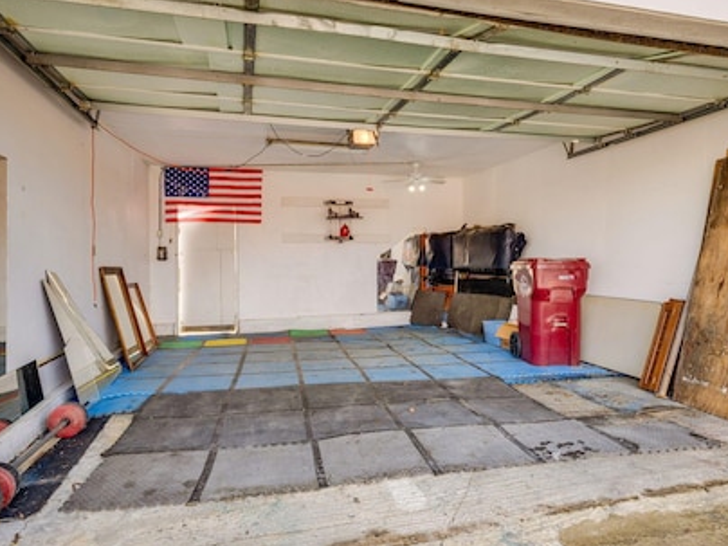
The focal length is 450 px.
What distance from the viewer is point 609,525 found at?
87.6 inches

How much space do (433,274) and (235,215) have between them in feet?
13.3

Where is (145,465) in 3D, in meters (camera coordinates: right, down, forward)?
(-1.40, 1.23, 2.97)

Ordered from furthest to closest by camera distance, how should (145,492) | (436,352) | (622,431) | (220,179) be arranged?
(220,179), (436,352), (622,431), (145,492)

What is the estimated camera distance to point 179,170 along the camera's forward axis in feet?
27.0

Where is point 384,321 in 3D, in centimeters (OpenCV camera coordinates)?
(44, 98, 925)

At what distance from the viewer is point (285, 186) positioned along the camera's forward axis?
877cm

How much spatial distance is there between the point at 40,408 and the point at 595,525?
12.9 ft

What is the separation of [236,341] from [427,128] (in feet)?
15.5

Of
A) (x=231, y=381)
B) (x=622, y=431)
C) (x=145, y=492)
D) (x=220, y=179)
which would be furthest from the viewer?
(x=220, y=179)

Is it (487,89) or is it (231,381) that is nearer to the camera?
(487,89)

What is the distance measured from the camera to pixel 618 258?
18.0 feet

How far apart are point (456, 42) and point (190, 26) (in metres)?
1.64

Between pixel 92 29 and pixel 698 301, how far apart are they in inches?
210

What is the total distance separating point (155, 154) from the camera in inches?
288

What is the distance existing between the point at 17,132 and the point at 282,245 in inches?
218

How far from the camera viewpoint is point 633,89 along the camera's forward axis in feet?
12.3

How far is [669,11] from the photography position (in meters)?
2.21

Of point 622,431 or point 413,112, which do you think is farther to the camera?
point 413,112

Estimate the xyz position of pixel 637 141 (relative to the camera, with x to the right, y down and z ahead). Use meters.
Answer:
(3.23, -1.56, 5.22)

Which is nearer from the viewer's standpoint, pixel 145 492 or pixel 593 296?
pixel 145 492

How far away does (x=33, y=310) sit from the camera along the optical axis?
12.1ft

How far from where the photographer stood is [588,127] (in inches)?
196
